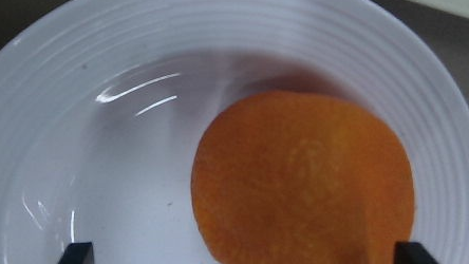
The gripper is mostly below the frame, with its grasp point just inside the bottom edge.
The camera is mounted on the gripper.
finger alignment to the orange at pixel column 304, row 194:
2.0 cm to the right, then 2.2 cm up
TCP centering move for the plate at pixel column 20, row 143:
7.6 cm to the left, then 3.4 cm up
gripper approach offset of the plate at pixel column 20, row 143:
1.6 cm
